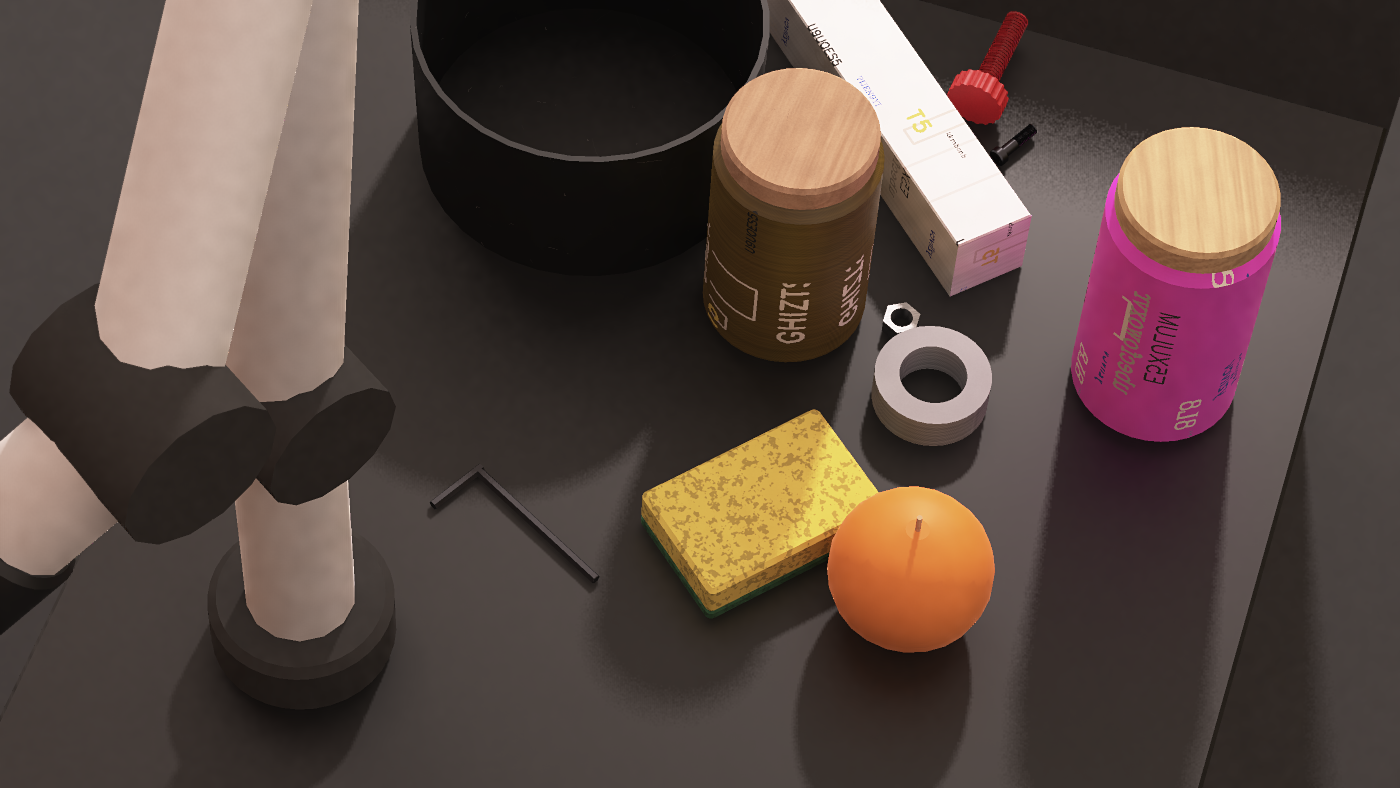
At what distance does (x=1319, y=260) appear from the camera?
1874 millimetres

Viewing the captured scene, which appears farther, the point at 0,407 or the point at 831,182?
the point at 0,407

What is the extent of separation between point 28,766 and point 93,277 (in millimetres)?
1134

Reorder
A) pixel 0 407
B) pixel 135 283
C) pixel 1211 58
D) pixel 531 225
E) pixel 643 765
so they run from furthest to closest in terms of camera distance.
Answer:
pixel 0 407
pixel 1211 58
pixel 531 225
pixel 643 765
pixel 135 283

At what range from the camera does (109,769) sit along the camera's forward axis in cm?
169.4

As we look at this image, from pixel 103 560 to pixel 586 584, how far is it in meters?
0.220

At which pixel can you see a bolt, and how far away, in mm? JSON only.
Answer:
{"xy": [1012, 145], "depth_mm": 1895}

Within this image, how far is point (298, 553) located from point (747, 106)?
0.968ft

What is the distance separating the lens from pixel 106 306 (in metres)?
1.305

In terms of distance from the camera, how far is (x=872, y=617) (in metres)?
1.702

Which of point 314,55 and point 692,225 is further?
point 692,225

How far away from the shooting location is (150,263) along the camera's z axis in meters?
1.294

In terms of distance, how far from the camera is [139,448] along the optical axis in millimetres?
1289

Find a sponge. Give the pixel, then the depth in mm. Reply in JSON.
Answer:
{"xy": [756, 512], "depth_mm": 1752}

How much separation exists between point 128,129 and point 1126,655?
1.316m

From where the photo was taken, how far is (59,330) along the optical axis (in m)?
1.310

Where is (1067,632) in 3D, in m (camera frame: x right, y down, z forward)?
(0.167, 0.109, 1.753)

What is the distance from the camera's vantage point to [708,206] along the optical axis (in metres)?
1.843

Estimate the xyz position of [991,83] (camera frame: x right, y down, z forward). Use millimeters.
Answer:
(143, -153, 1891)
